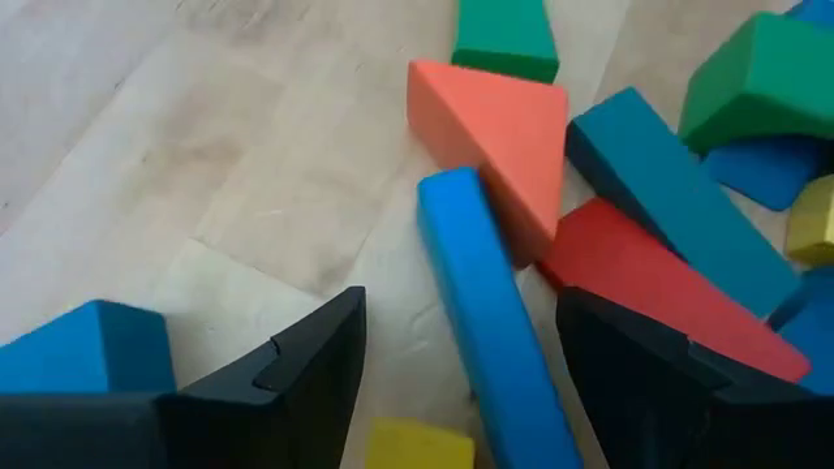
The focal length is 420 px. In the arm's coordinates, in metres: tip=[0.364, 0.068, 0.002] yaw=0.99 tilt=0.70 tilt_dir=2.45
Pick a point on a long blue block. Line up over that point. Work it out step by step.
Long blue block: at (489, 325)
Spot straight below the gripper: (459, 312)
Offset right in the picture ≈ 0.003 m
Offset up in the picture ≈ -0.005 m
Picture right, in the arm's axes = (cos(yaw), sin(yaw)) = (cos(0.99), sin(0.99)) = (0.549, 0.836)
Picture up, in the arm's axes = (-sin(yaw), cos(yaw)) = (-0.836, 0.549)
Move = offset right × picture right + offset up × picture up = 0.003 × (0.549, 0.836) + (-0.005) × (-0.836, 0.549) = (0.006, 0.000) m
Target = tip + move = (0.364, 0.068) + (0.006, 0.000) = (0.370, 0.068) m
Length of the move = √(0.006² + 0.000²) = 0.006 m
Lined up already (within 0.02 m)? 0.006 < 0.02, so yes
